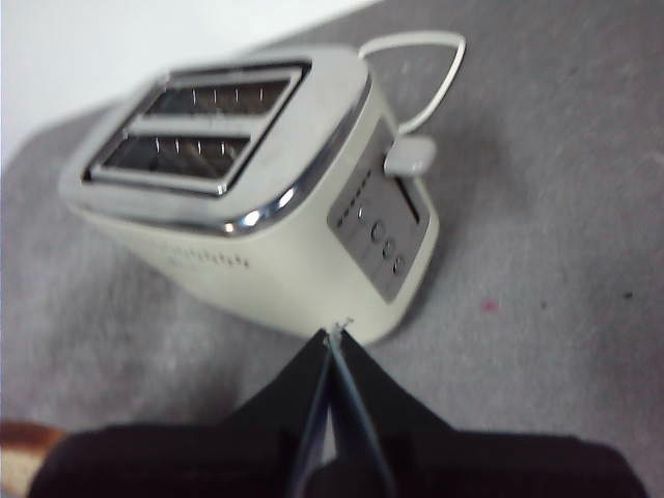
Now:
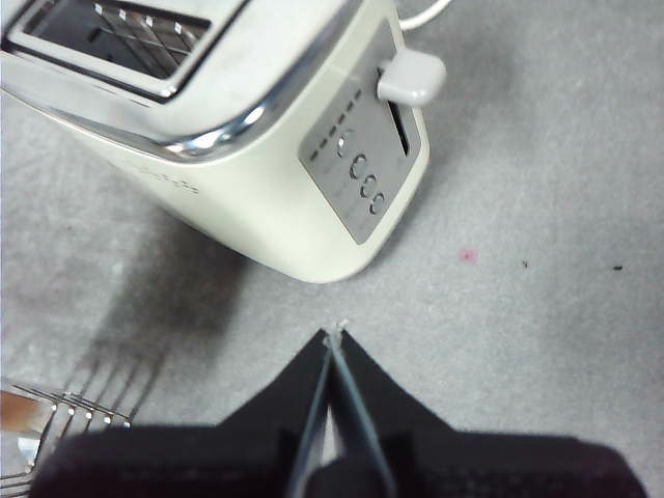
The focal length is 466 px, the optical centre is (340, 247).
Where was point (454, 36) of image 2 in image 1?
[446, 130]
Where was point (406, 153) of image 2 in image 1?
[417, 221]
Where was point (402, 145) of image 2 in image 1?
[413, 215]
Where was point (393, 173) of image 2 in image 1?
[409, 238]
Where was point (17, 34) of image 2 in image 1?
[97, 168]
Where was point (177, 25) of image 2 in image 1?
[222, 146]
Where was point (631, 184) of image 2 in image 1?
[622, 222]
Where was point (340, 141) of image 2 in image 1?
[360, 211]
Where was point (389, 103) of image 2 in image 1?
[396, 179]
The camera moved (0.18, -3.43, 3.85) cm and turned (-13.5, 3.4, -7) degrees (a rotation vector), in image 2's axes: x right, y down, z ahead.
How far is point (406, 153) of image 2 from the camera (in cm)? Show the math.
Match in image 1: (417, 221)
Lens distortion: small
With the camera's turn undone = (417, 221) rotated by (13.5, -3.4, 7) degrees = (401, 117)
Parallax in y = 117 - 153 = -36 px
Pixels from centre = 117 - 247 = -130 px
Depth = (focal length * move down - pixels from centre * move ahead) / parallax = (466 * (-3.43) - (-130) * 3.85) / (-36) = (-1598.38 - (-500.5)) / (-36) = -1097.88 / (-36) = 30.5 cm
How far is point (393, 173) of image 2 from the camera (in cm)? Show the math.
Match in image 1: (409, 238)
Lens distortion: small
With the camera's turn undone = (409, 238) rotated by (13.5, -3.4, 7) degrees = (390, 133)
Parallax in y = 133 - 173 = -40 px
Pixels from centre = 133 - 247 = -114 px
Depth = (focal length * move down - pixels from centre * move ahead) / parallax = (466 * (-3.43) - (-114) * 3.85) / (-40) = (-1598.38 - (-438.9)) / (-40) = -1159.48 / (-40) = 29.0 cm
